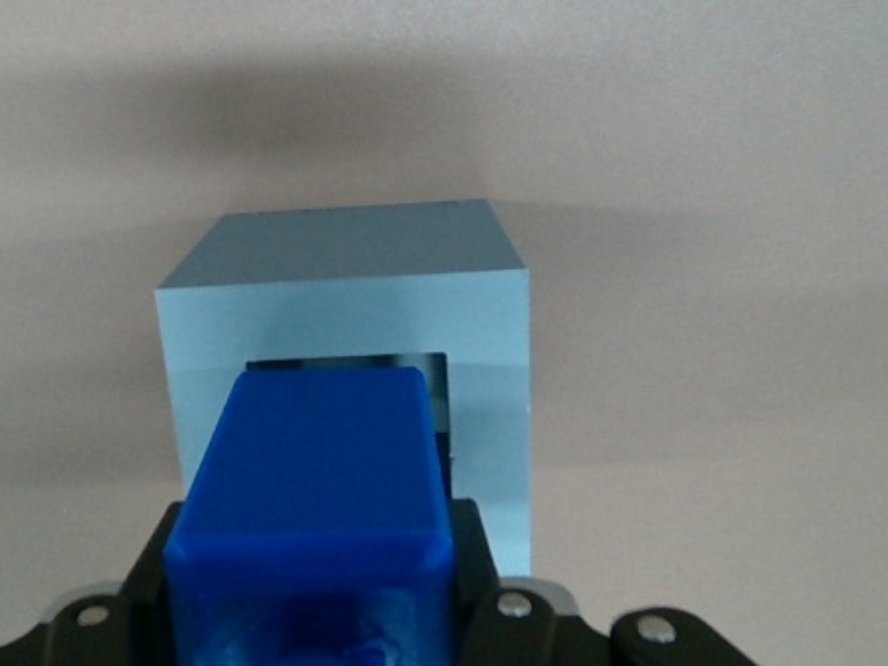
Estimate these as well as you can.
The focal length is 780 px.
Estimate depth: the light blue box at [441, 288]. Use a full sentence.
Relative to the camera, the light blue box at [441, 288] sits at a depth of 18.5 centimetres.
